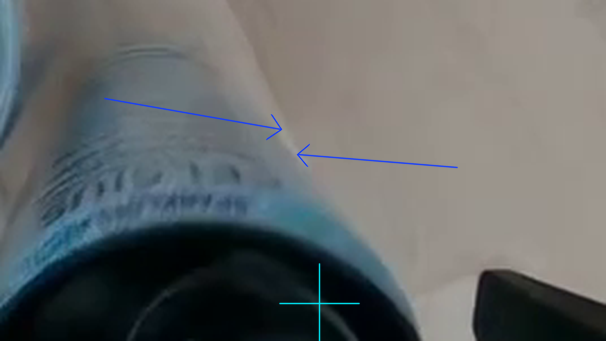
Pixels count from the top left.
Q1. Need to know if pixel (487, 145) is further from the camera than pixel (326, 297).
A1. Yes.

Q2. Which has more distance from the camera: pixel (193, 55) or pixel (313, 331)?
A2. pixel (193, 55)

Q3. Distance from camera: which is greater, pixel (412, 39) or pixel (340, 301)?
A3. pixel (412, 39)

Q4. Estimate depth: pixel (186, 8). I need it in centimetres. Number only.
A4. 22

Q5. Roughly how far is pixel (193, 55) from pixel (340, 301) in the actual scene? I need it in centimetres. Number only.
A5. 15

